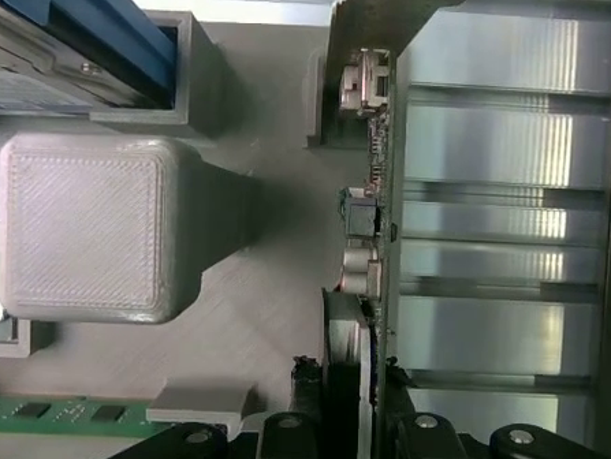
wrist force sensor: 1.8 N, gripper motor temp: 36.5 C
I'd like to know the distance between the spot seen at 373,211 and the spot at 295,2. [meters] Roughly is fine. Roughly 0.12 m in a straight line.
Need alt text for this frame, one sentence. View down onto a robot gripper at an edge-on circuit board, between grey plastic fixtures and a ridged metal surface.
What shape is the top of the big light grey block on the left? It's roughly a square with rounded corners.
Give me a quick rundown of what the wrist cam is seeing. Black gripper fingers at the bottom are around a circuit board seen edge-on, with components sticking out of its left side. To the left are a pale grey block with a textured top, a blue item in a grey holder and part of a green board with black chips. The right side is a shiny ridged metal surface.
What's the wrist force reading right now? The wrist force sensor reads 1.8 N.
